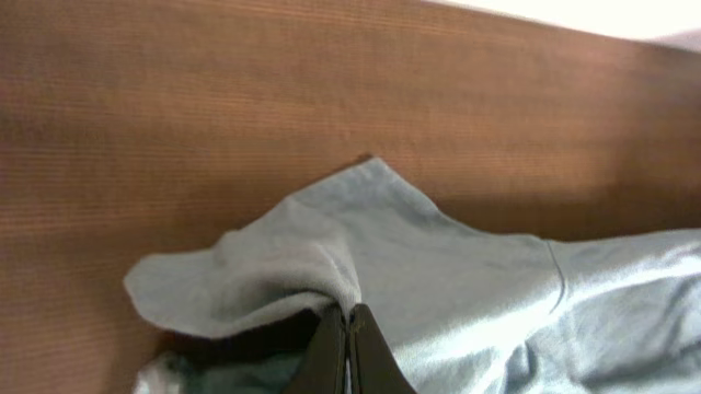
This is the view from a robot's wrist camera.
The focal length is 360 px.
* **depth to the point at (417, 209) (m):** 0.229
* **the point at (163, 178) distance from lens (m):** 0.178
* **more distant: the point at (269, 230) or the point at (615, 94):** point at (615, 94)
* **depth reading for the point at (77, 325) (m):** 0.157
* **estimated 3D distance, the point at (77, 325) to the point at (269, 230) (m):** 0.094
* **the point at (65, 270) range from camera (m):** 0.158
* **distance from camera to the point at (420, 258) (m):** 0.218
